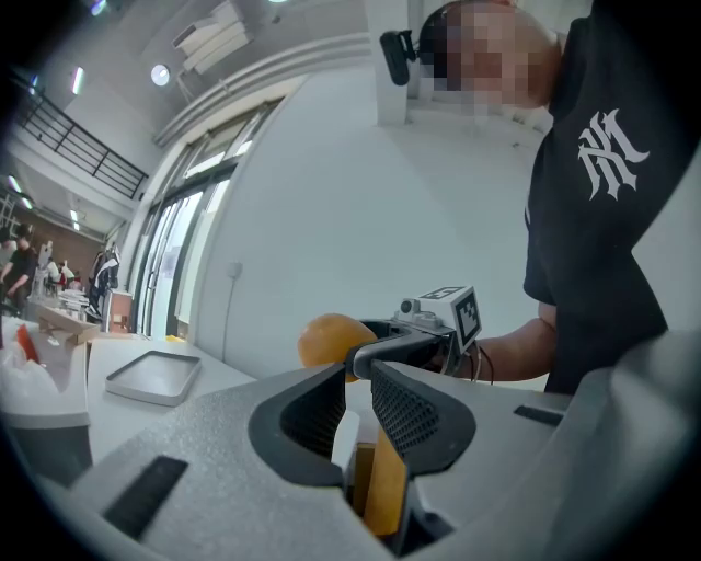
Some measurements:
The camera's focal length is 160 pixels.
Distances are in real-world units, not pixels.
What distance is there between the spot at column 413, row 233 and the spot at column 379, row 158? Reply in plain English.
About 59.2 centimeters, straight-line.

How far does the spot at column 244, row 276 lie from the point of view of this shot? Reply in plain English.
The spot at column 244, row 276 sits about 85.9 centimeters away.

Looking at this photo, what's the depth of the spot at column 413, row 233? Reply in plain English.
Roughly 78.5 centimeters from the viewpoint.

